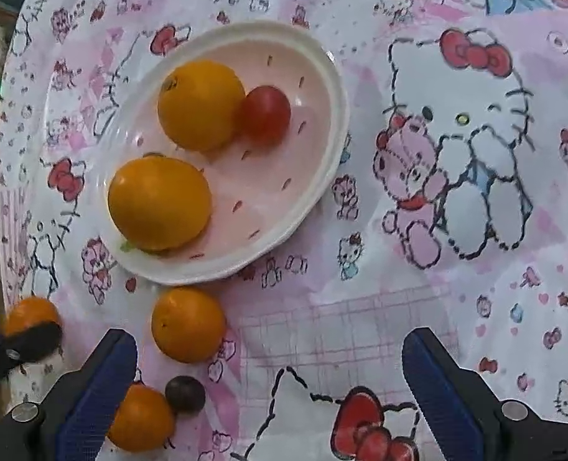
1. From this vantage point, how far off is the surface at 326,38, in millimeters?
~246 millimeters
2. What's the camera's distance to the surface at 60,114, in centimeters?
~32.6 centimeters
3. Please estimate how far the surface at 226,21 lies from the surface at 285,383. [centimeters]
~28.1 centimeters
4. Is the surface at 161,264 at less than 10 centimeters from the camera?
no
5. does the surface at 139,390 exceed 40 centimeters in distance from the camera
no
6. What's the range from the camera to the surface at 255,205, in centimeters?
~23.5 centimeters
